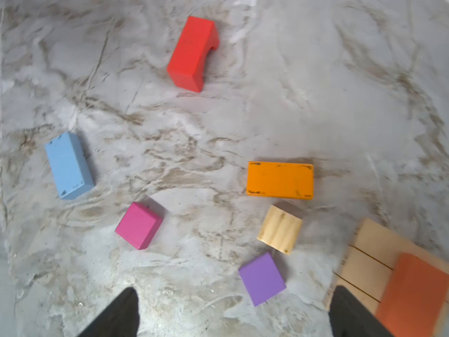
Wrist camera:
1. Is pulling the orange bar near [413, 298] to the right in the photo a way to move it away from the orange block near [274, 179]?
yes
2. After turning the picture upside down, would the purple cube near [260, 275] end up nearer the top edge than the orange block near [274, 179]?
yes
